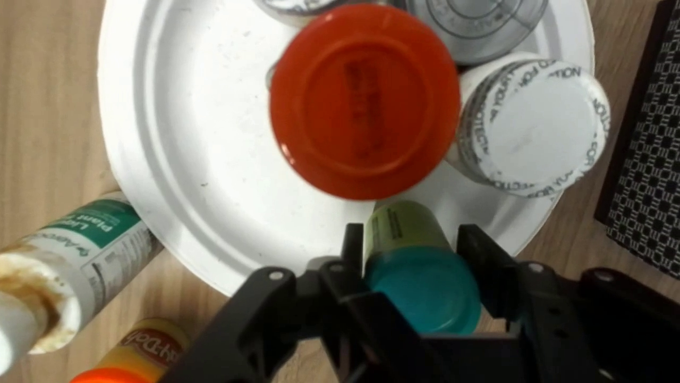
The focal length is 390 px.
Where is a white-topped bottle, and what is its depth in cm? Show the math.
Location: (536, 130)
Opposite edges: (517, 195), (544, 58)
Span in pixels = √((544 - 517)² + (195 - 58)²) = 140 px
Physical span ≈ 3.9 cm
Distance from the camera = focal length × physical span / span in pixels = 390 × 3.9 / 140 = 10.9 cm
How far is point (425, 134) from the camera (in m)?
0.09
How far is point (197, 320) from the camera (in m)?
0.23
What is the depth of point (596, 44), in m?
0.18
